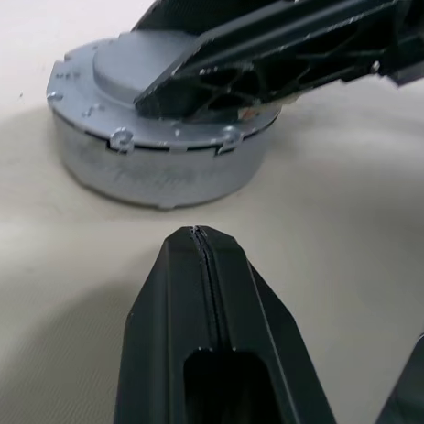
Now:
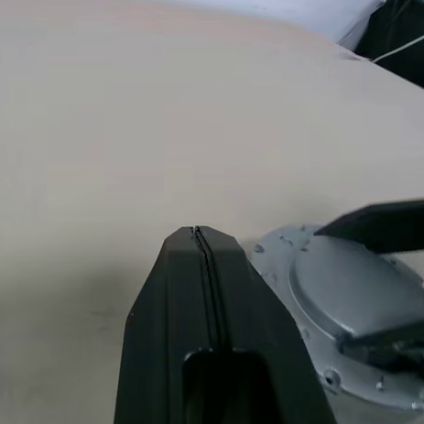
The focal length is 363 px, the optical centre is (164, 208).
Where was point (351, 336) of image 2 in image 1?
[144, 89]
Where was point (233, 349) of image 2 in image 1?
on the gripper
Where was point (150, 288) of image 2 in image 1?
on the gripper
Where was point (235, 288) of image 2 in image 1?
on the gripper
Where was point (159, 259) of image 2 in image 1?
on the gripper
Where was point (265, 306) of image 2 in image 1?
on the gripper
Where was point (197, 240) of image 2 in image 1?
on the gripper
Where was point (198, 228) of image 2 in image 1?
on the gripper
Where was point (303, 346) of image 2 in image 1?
on the gripper
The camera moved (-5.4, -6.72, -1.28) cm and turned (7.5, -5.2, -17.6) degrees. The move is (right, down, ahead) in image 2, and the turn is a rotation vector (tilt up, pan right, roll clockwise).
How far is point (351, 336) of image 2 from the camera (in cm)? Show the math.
Same point in image 1: (144, 89)
Lens distortion: small
Corrected for the turn = (144, 89) rotated by (-7.5, 5.2, 17.6) degrees = (205, 143)
Disparity in y = 143 - 336 = -193 px
Pixels from centre = 143 - 208 = -65 px
Depth = (focal length · move down - pixels from centre · move ahead) / disparity = (363 · (-6.72) - (-65) · (-1.28)) / (-193) = (-2439.36 - 83.2) / (-193) = -2522.56 / (-193) = 13.1 cm
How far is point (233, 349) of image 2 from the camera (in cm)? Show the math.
Same point in image 1: it moves with the camera, so can't triangulate
Depth ≈ 5.6 cm
